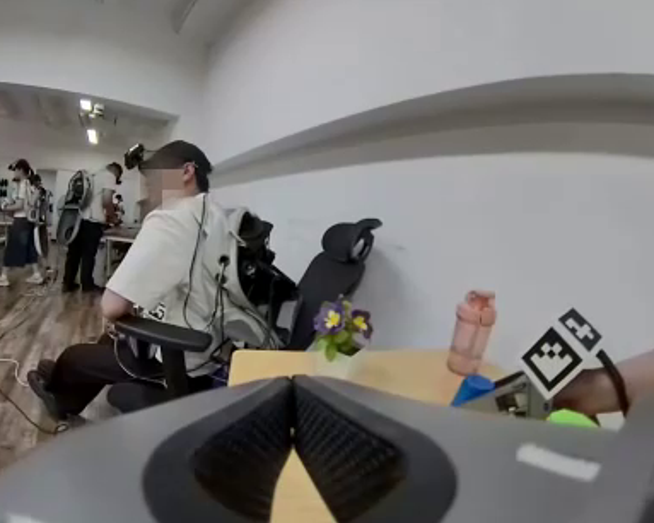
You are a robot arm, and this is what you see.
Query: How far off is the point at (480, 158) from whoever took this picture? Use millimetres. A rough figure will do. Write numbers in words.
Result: Seven hundred sixty-eight millimetres
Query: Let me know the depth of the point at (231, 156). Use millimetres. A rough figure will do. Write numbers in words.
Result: One thousand six hundred fifty-six millimetres
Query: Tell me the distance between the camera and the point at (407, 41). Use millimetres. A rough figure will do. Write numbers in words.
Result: Seven hundred fifty-four millimetres
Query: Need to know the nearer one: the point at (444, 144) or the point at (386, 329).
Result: The point at (444, 144)
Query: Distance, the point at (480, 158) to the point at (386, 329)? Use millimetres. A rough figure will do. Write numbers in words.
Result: Six hundred ninety-five millimetres
